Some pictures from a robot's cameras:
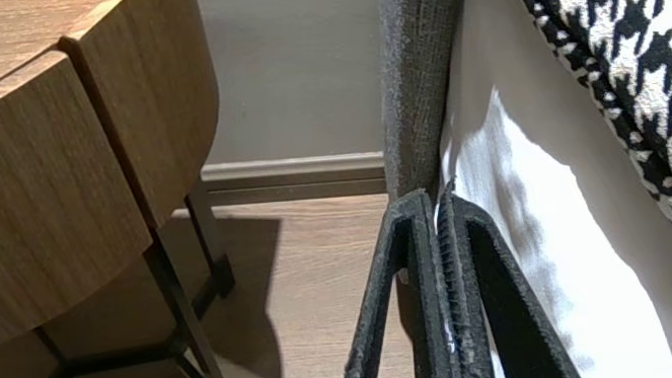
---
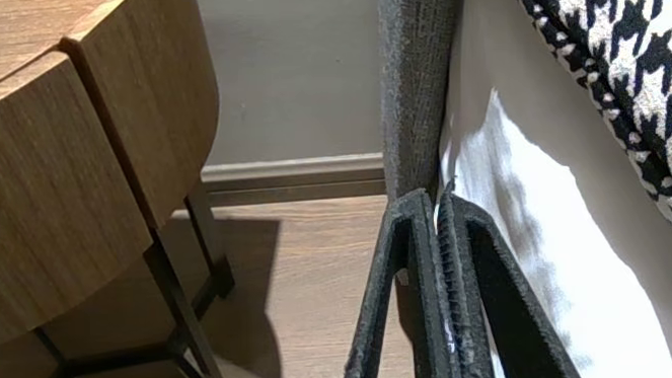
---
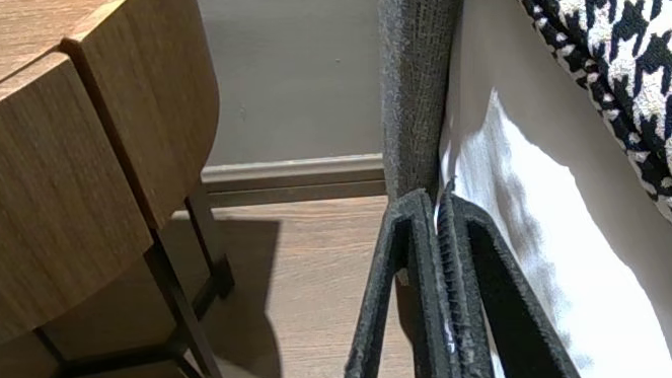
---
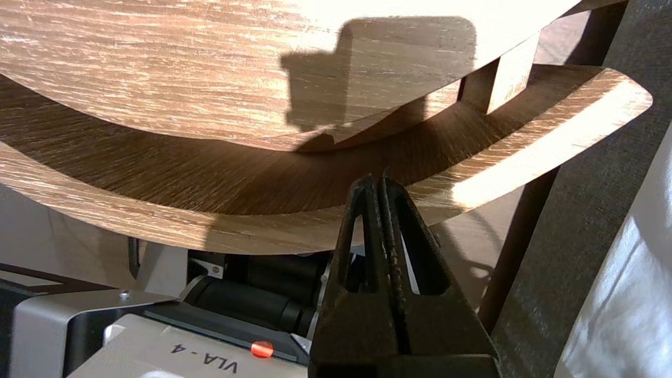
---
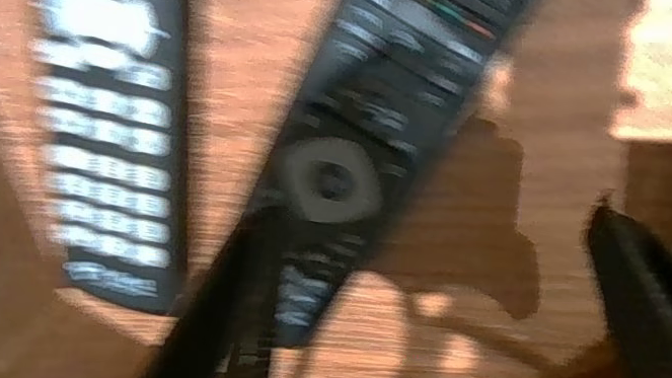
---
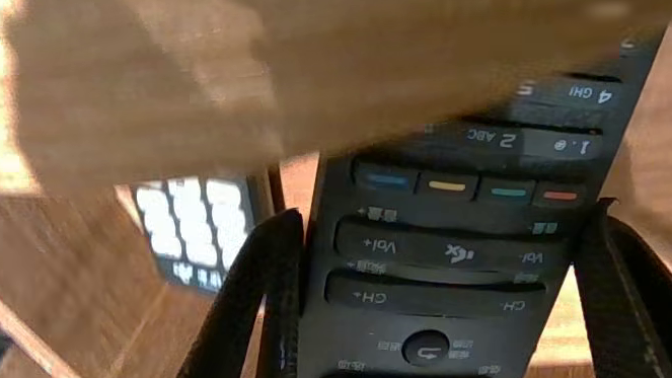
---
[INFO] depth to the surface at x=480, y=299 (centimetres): 11
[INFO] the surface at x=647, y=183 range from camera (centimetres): 18
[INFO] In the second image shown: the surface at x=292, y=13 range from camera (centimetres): 83
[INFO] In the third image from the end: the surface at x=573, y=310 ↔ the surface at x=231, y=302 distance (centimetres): 44
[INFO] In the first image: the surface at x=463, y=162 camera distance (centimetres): 46
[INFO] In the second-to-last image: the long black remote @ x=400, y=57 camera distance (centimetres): 18
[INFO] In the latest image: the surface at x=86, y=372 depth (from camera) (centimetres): 26
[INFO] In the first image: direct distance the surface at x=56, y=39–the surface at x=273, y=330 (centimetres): 63
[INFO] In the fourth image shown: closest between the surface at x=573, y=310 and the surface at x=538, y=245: surface at x=573, y=310
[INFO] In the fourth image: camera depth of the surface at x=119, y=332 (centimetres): 32
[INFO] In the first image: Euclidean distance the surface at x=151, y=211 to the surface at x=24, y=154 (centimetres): 11
